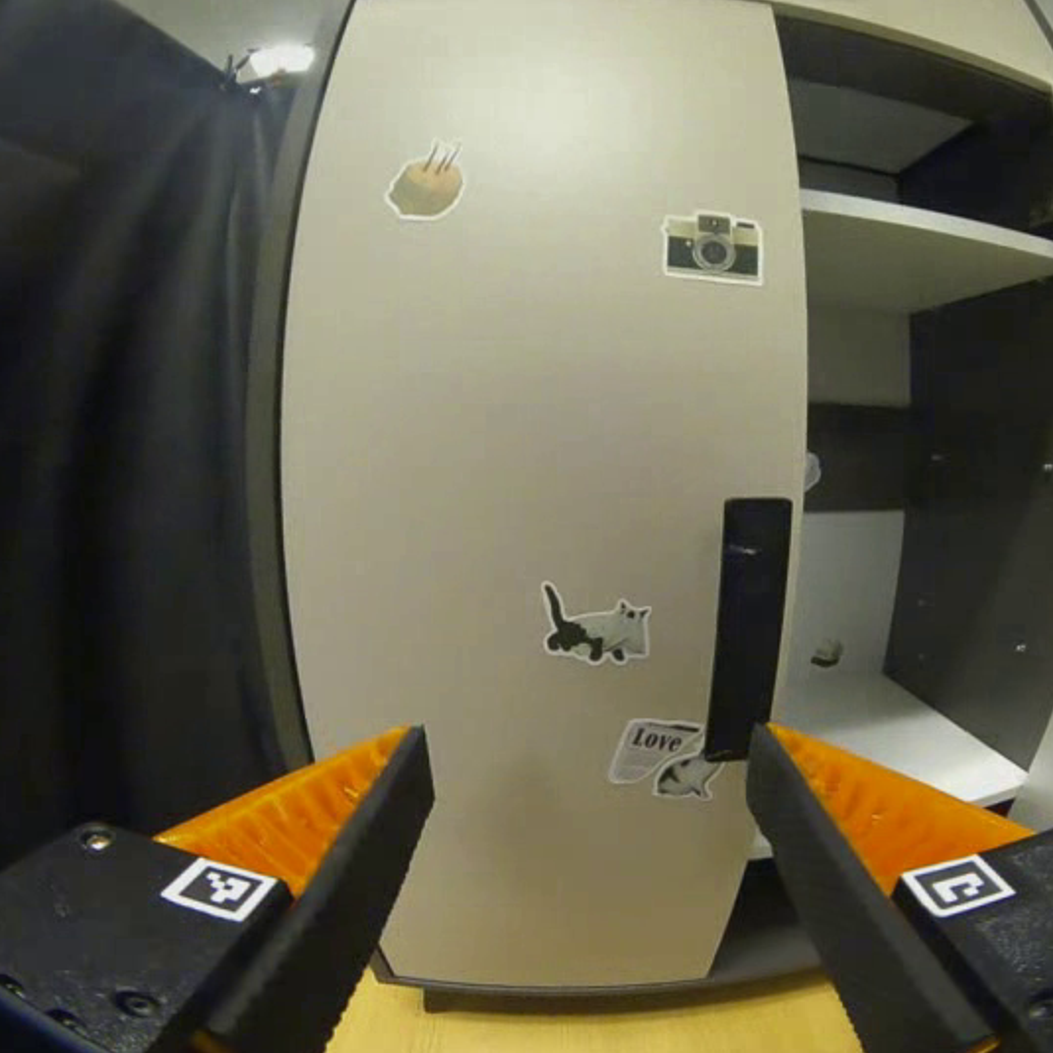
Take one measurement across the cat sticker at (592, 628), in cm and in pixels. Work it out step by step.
Actual size ~ 5.0 cm
Endpoints: (547, 619), (649, 641)
Size in pixels = sqrt((649 - 547)**2 + (641 - 619)**2) = 104 px
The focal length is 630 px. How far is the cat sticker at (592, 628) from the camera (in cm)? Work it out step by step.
Depth = focal length * actual size / size in pixels = 630 * 5.0 / 104 = 30.3 cm
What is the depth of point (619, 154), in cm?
27.0
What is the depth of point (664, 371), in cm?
27.8
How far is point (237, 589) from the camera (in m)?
0.951
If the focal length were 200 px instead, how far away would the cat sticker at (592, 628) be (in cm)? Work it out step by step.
Depth = focal length * actual size / size in pixels = 200 * 5.0 / 104 = 9.6 cm
